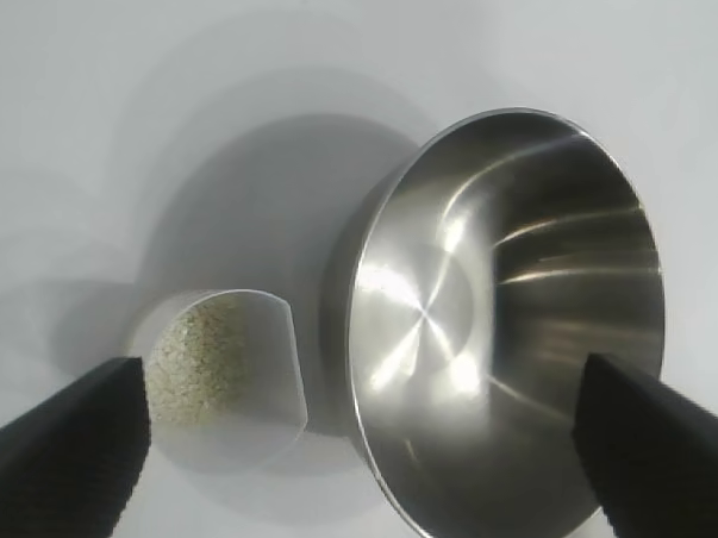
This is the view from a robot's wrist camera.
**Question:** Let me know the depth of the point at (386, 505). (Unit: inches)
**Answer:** 15.8 in.

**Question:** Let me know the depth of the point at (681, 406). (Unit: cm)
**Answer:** 9.6 cm.

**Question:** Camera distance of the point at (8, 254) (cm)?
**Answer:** 28.0 cm.

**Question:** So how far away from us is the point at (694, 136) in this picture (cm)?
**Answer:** 54.1 cm.

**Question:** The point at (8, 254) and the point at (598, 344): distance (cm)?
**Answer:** 32.5 cm.

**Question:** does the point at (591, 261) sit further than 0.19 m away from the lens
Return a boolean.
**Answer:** True

